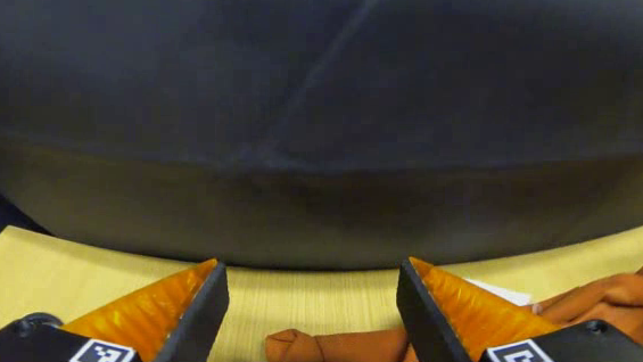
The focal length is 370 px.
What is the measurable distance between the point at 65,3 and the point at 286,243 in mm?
253

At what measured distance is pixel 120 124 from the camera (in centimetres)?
20.5

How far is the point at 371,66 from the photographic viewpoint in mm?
178

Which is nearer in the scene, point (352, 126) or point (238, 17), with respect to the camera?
point (238, 17)

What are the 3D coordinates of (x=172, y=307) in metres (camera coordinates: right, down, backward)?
(-0.050, 0.051, -0.111)

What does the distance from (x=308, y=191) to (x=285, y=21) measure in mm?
133

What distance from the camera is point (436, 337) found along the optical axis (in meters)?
0.10

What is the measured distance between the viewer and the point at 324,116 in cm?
19.8

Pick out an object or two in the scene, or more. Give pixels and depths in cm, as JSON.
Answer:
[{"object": "wooden table", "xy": [52, 268], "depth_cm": 27.4}]

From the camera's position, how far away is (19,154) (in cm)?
22.8

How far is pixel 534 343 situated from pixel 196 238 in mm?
271

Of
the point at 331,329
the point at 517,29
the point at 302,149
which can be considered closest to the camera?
the point at 517,29

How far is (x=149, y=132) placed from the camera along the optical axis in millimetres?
210

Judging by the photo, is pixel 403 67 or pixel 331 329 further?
pixel 331 329

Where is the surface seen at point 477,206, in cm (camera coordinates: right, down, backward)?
(12.1, 2.6, -26.6)

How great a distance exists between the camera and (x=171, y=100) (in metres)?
0.19

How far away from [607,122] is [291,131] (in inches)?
9.01

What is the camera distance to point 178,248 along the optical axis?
0.999 ft
